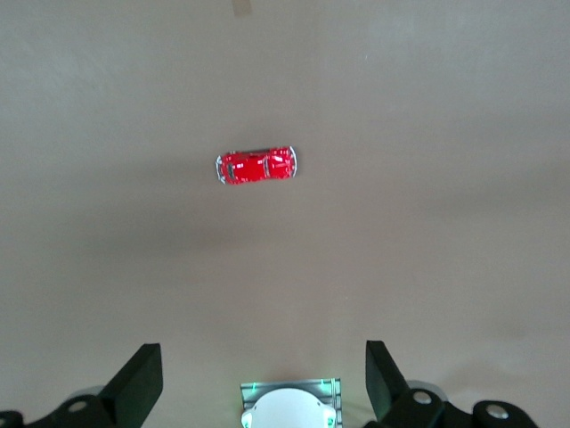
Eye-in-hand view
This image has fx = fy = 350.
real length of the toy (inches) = 4.6
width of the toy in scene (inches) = 1.7
